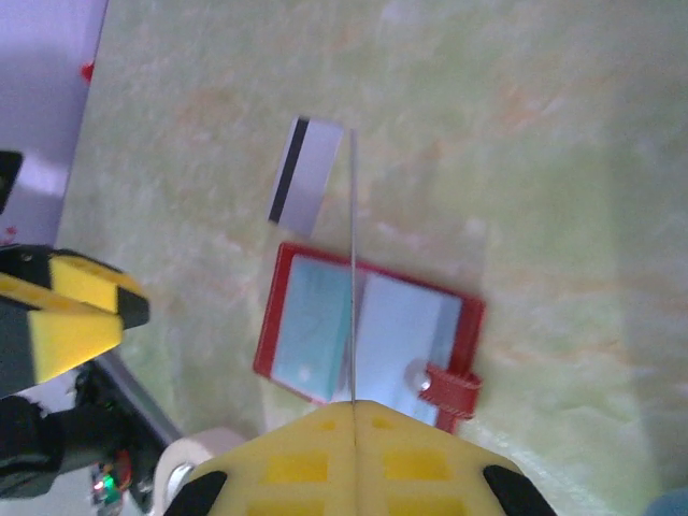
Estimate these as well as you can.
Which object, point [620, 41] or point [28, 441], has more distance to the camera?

That would be point [28, 441].

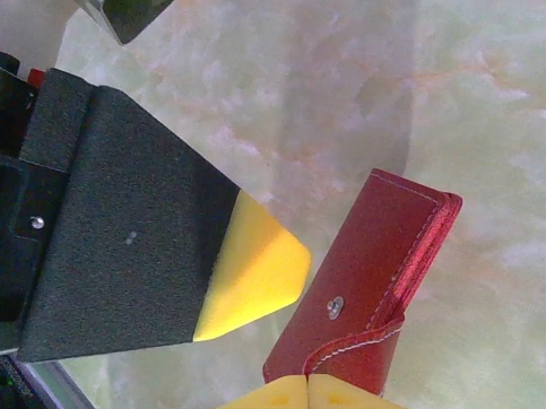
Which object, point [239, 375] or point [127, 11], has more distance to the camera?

That would be point [239, 375].

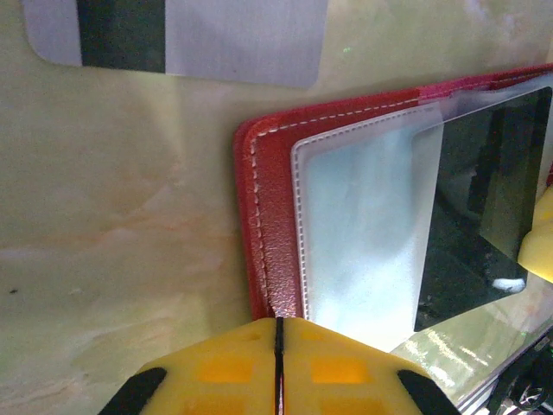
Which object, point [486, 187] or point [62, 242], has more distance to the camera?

That would be point [486, 187].

